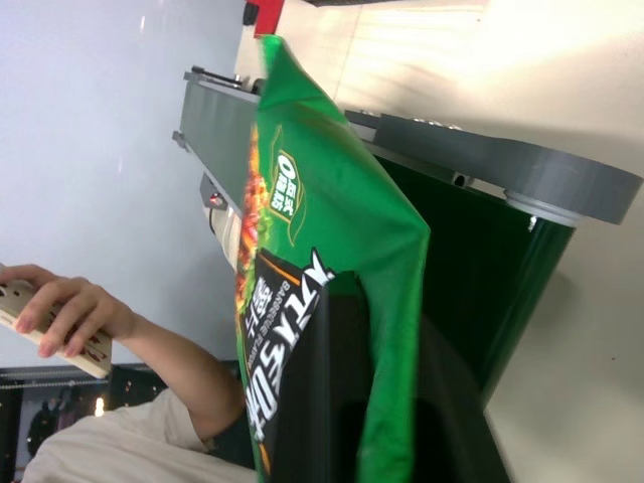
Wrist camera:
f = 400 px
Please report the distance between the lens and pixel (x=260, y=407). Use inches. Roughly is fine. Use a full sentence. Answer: Pixel (x=260, y=407) has a depth from the camera of 5 inches.
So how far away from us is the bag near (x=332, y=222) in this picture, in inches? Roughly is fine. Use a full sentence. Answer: The image puts the bag near (x=332, y=222) at a depth of 4 inches.
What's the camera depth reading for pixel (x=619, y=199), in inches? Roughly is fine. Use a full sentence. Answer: In this image, the depth of pixel (x=619, y=199) is roughly 4 inches.
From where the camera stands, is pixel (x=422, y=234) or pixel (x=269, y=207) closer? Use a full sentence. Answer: Of pixel (x=422, y=234) and pixel (x=269, y=207), nearest the camera position is pixel (x=422, y=234).
